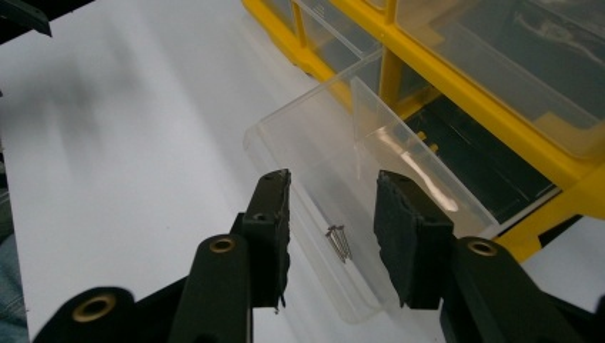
Give me the depth of the surface at x=514, y=229.
The surface at x=514, y=229 sits about 0.166 meters away.
Camera distance of the surface at x=189, y=255?
Its depth is about 0.264 meters.
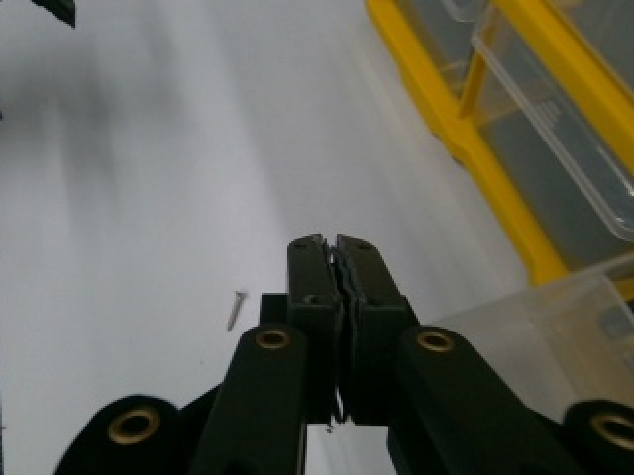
Give me the depth of the surface at x=365, y=448.
The surface at x=365, y=448 sits about 0.228 meters away.
Camera distance of the surface at x=518, y=333?
Its depth is about 0.241 meters.
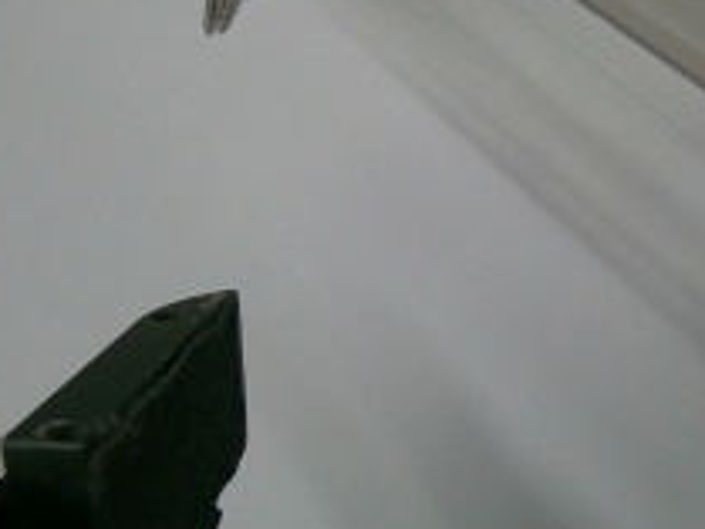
Give me the depth of the surface at x=123, y=277.
The surface at x=123, y=277 sits about 0.225 meters away.
Camera distance of the surface at x=328, y=210?
Its depth is about 0.218 meters.
